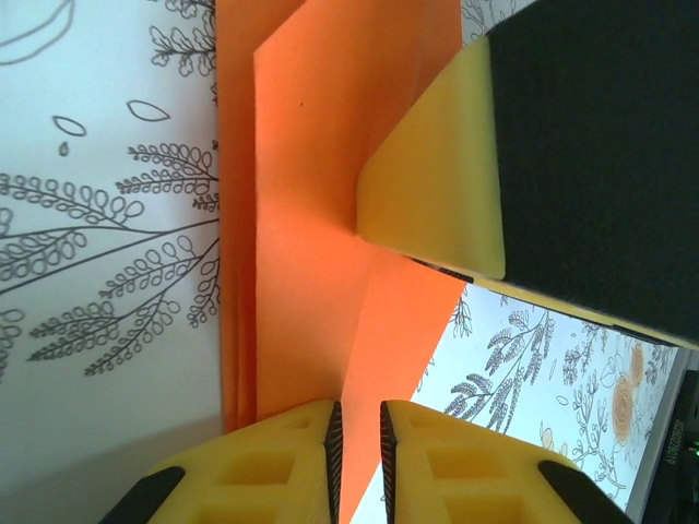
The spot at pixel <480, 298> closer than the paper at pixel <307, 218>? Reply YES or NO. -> NO.
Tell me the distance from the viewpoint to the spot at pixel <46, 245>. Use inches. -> Its depth is about 2.6 inches.
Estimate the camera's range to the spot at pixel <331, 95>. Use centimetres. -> Approximately 9.0 centimetres.
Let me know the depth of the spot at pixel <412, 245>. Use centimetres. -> 7.0 centimetres.
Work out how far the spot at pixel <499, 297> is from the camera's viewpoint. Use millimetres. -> 160 millimetres or so.
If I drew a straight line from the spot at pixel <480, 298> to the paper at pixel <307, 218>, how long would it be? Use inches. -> Around 3.4 inches, point to point.
